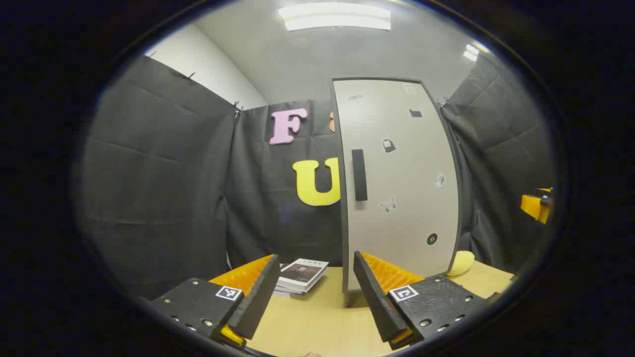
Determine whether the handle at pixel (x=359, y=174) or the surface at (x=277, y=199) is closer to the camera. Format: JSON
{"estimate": "handle at pixel (x=359, y=174)"}

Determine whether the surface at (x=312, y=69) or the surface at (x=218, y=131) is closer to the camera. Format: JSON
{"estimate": "surface at (x=218, y=131)"}

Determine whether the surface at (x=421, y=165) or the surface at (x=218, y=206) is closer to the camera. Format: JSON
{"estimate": "surface at (x=421, y=165)"}

